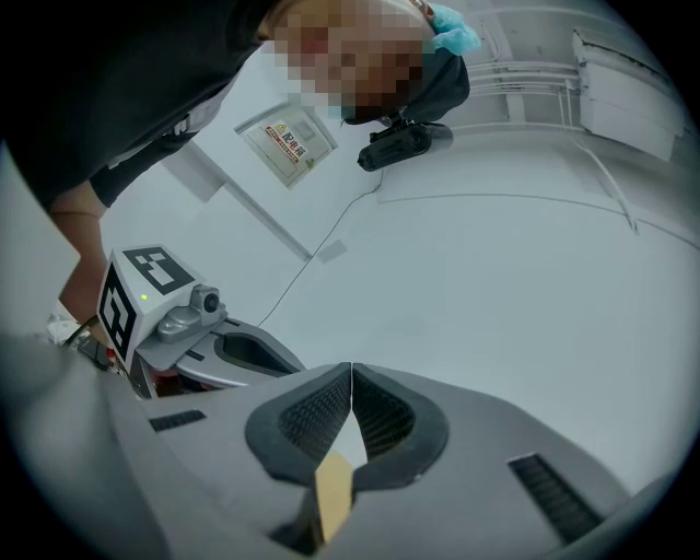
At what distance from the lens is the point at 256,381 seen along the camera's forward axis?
105 mm

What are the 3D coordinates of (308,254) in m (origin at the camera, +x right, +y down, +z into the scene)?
(-0.278, -0.166, 1.065)

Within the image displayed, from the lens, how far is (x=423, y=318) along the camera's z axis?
60.6 centimetres

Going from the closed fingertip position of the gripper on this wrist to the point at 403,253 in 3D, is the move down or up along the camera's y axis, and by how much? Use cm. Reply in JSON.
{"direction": "up", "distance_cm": 19.1}

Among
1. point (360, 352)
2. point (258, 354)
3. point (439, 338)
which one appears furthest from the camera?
point (360, 352)

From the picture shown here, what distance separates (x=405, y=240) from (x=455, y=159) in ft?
3.257

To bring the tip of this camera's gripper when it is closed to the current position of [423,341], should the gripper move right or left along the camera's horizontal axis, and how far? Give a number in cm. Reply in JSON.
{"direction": "right", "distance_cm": 27.5}

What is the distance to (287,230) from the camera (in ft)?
3.031

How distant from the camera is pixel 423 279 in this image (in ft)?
2.290

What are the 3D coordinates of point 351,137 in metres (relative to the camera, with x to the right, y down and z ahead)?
(0.005, -1.174, 1.116)

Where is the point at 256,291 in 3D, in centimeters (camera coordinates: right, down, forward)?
(-55.2, 7.0, 88.8)

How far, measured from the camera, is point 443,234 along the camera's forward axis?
76.4 centimetres

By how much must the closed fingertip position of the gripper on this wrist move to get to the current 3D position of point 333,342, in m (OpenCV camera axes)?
(-0.079, 0.252, 0.655)

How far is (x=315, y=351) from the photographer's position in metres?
0.784

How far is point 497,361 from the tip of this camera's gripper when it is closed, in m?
0.583

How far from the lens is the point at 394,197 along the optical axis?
1.174 metres

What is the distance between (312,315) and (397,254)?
59.4 cm

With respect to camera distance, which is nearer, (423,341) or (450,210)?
(423,341)

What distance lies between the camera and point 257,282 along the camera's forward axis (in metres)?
0.888

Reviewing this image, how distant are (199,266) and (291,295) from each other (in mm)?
556

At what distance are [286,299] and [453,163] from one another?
5.353ft

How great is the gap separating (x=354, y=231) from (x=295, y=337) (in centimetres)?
79.2

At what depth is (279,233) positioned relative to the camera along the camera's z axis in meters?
0.928

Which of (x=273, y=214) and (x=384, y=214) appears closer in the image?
(x=273, y=214)

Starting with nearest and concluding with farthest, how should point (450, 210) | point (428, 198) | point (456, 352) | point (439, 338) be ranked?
point (456, 352), point (439, 338), point (450, 210), point (428, 198)

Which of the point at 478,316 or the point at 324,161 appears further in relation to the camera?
the point at 324,161

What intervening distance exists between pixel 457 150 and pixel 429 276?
138.8 cm
